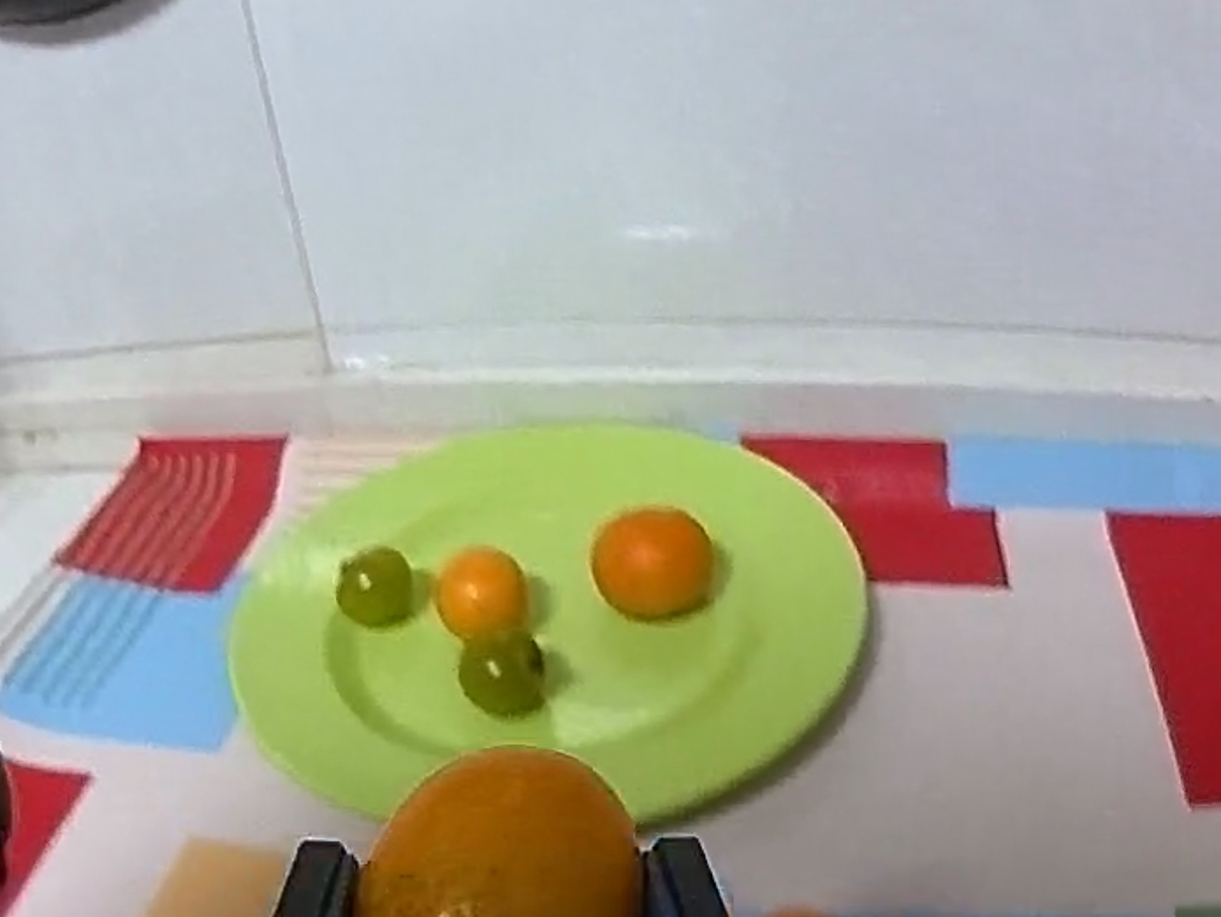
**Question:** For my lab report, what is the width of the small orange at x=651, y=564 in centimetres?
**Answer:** 4 centimeters.

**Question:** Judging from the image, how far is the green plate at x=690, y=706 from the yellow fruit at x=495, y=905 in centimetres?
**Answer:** 24 centimeters.

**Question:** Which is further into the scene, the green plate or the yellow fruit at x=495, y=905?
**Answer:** The green plate.

